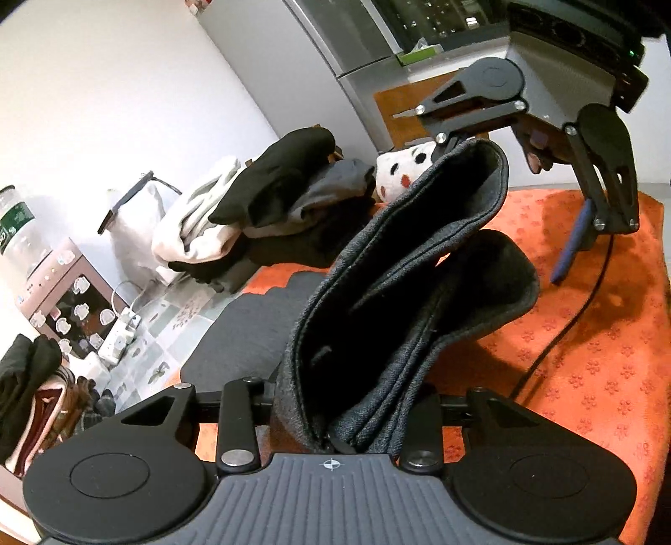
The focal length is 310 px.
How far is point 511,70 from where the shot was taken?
0.493ft

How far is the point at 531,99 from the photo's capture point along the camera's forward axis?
14.7 cm

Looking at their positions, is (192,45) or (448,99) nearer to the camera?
(448,99)

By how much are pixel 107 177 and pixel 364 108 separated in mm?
1042

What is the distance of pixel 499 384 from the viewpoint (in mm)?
198

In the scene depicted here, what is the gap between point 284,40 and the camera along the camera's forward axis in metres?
0.992

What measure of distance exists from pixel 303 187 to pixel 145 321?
0.640 meters

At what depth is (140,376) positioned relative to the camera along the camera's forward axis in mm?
537

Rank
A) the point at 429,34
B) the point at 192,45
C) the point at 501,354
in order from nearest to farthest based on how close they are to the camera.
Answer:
the point at 501,354 → the point at 192,45 → the point at 429,34

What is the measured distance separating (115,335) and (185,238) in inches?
15.85

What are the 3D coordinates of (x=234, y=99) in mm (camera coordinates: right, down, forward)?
(-462, -928, 1247)

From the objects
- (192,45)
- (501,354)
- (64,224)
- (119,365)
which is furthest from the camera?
(192,45)

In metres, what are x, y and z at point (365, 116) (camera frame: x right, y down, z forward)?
(0.140, -0.718, 1.129)

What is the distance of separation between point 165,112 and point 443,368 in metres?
1.388

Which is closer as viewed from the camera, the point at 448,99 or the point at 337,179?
the point at 448,99

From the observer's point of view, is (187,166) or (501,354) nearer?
(501,354)

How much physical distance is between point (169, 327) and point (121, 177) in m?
0.741

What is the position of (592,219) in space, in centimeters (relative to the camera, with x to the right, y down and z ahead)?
(15.7, -4.5, 13.6)

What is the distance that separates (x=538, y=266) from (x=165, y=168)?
4.184 feet

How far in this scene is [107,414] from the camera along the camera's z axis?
1.474 ft

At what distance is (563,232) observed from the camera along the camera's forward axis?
25.8 centimetres

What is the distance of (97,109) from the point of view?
82.0 centimetres

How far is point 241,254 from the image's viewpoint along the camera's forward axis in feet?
1.824
